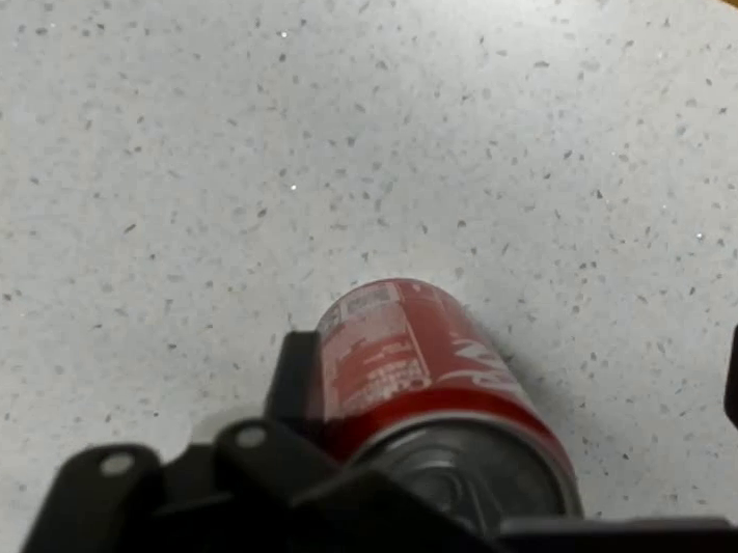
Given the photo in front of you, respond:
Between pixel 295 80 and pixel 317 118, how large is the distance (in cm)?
1.3

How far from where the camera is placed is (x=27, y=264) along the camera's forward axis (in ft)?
0.789

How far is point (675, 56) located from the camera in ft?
0.792

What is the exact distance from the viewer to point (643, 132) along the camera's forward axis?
24.6 cm

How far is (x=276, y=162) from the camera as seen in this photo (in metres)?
0.239

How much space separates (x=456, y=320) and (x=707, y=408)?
11.8 cm

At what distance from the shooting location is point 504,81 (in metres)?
0.239

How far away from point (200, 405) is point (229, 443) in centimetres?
14.6

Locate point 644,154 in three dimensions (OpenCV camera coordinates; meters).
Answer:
(0.090, -0.040, 0.247)

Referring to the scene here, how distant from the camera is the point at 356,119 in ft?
0.782

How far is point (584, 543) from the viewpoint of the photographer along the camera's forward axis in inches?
3.73

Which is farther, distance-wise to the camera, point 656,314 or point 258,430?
point 656,314

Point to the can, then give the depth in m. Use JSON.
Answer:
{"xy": [437, 388], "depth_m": 0.156}

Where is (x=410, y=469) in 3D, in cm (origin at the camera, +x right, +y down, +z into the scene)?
(0.8, 3.8, 14.9)

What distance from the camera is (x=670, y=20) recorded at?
23.9 centimetres

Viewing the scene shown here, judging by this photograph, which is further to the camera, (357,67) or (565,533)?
(357,67)

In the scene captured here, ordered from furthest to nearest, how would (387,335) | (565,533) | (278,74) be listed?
(278,74) → (387,335) → (565,533)

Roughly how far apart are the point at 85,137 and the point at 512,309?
0.480 ft
